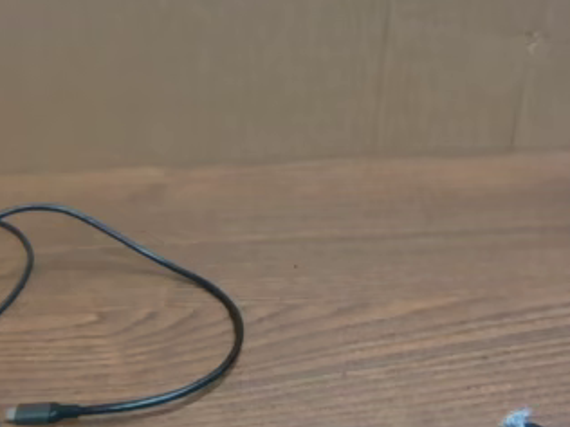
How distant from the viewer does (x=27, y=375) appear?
33.8cm

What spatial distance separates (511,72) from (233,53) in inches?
11.01

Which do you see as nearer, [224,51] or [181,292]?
[181,292]

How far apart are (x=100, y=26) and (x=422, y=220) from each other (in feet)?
1.141

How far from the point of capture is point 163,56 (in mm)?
570

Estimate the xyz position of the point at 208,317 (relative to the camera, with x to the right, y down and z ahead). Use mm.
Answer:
(-52, 71, 391)

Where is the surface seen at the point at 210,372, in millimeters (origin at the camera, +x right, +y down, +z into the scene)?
(-45, 95, 345)

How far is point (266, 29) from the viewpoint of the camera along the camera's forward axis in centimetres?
57.1

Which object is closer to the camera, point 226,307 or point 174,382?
point 174,382

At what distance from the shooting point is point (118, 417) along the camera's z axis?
31.2cm

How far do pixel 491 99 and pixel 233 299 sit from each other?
0.376 m

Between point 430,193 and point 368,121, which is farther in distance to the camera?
point 368,121

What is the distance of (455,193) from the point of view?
0.557 metres

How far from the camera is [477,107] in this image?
24.88 inches

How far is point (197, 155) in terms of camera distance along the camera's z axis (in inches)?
24.48

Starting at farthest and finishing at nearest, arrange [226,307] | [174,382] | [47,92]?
[47,92], [226,307], [174,382]

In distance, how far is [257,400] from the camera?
1.070ft

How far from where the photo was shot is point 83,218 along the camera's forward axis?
0.480 meters

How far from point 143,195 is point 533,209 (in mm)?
350

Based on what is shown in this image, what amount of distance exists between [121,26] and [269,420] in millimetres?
404

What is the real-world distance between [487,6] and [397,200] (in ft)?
0.689

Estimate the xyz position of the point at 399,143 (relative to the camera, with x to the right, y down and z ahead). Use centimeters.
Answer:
(11.9, -7.4, 64.1)

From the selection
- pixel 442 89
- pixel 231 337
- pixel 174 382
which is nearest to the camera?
pixel 174 382
